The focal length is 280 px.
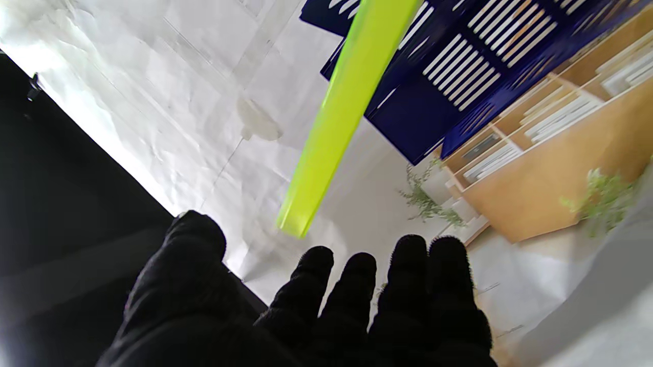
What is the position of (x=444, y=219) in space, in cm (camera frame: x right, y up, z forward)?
(28.2, -8.7, 66.9)

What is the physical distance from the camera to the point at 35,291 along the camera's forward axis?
1695mm

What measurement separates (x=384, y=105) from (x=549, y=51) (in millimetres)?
153

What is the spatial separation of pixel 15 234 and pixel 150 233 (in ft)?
2.82

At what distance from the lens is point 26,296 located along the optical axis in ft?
5.41

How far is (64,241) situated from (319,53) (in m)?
2.57

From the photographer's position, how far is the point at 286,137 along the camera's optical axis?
0.68m

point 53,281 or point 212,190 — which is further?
point 53,281

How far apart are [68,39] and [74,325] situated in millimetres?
2013

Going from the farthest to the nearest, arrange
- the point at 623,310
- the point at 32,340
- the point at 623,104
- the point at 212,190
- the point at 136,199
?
1. the point at 136,199
2. the point at 32,340
3. the point at 212,190
4. the point at 623,310
5. the point at 623,104

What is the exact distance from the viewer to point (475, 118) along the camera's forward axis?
296 mm

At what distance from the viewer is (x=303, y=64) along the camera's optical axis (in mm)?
622

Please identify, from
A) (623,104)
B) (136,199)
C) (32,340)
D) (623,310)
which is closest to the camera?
(623,104)

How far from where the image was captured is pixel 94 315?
1952 mm

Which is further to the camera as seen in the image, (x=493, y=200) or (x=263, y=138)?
(x=263, y=138)

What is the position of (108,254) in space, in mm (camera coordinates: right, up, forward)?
(-1708, -556, 2118)

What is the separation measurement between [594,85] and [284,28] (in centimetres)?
55.7

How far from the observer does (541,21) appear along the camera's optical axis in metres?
0.26

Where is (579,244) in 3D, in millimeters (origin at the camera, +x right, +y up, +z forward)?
(506, -123, 558)

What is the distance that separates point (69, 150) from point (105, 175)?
15.97 inches

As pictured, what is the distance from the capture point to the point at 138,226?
2431mm

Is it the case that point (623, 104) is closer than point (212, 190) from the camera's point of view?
Yes

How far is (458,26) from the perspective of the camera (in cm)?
27.8
